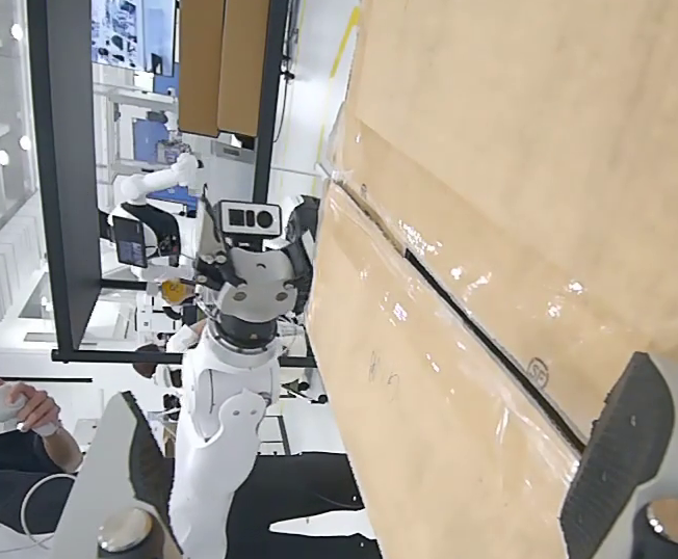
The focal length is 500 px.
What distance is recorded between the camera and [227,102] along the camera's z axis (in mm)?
833

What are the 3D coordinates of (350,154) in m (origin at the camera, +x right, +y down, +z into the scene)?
(0.007, -0.071, 0.308)

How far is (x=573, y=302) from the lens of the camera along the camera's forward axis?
124mm

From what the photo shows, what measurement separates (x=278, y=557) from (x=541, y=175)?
0.890 metres

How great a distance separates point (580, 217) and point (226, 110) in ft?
2.585

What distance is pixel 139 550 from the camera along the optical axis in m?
0.076

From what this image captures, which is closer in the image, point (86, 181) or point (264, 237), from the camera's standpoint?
point (264, 237)

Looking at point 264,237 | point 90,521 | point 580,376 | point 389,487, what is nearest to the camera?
point 90,521

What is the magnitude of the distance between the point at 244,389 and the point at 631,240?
47.2 cm

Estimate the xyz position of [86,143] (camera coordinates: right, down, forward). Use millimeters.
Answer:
(-441, -231, 972)

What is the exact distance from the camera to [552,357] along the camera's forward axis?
0.133 m

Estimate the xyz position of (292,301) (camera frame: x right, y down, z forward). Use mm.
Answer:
(-43, 26, 485)

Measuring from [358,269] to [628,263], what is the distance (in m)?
0.188

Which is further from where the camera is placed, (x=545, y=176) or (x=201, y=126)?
(x=201, y=126)

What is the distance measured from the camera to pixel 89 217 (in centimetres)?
99.7

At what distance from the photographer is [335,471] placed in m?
1.015

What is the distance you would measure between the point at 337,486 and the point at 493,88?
97.0 cm

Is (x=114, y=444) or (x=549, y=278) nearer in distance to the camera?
(x=114, y=444)

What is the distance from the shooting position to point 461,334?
0.183 meters

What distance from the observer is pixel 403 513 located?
0.220 m

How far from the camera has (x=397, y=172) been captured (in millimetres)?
242

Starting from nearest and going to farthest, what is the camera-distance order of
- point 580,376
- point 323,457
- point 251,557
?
1. point 580,376
2. point 251,557
3. point 323,457

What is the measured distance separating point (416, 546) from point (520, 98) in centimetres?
18.3
